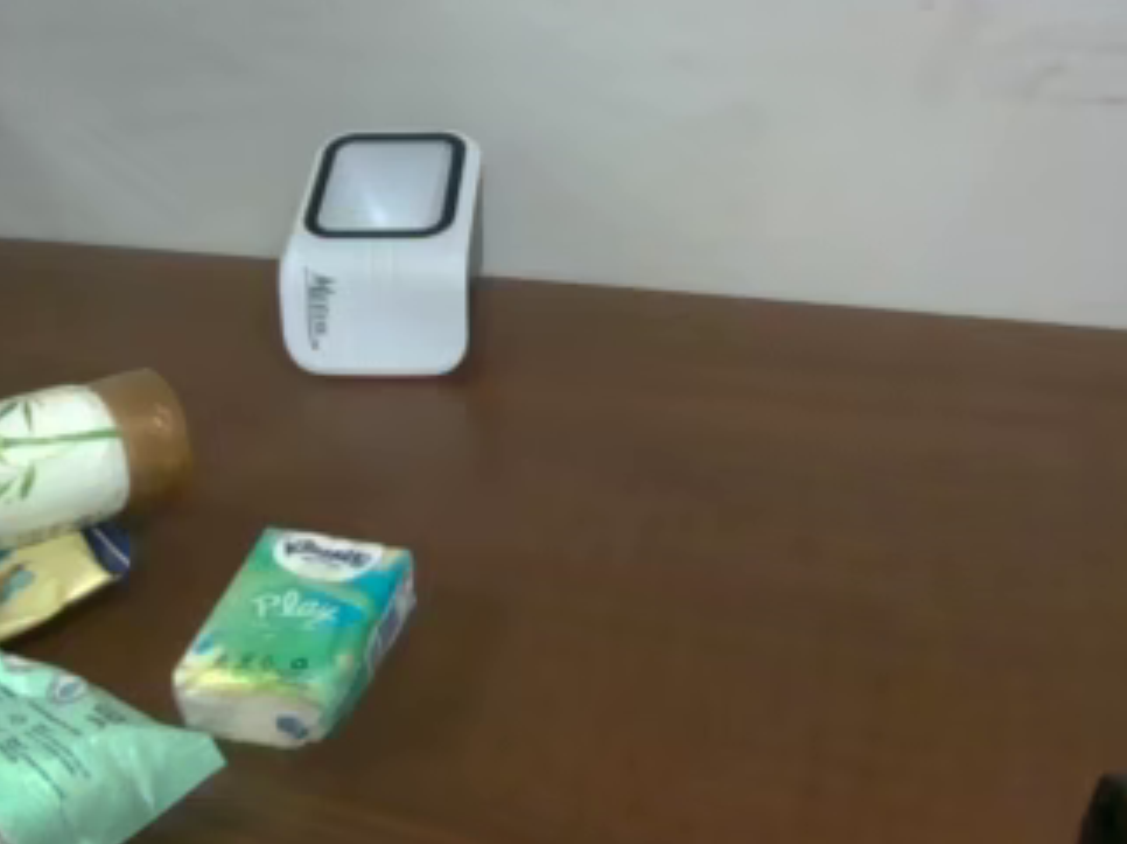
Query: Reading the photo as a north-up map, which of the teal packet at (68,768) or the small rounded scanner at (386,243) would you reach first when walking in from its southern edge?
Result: the teal packet
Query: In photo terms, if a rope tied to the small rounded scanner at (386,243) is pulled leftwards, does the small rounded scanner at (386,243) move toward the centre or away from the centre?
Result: away from the centre
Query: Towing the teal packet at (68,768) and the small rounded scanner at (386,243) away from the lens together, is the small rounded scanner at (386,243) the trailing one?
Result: no
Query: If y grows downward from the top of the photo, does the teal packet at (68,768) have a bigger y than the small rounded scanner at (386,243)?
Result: yes
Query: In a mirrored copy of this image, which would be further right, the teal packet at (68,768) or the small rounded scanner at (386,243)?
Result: the teal packet
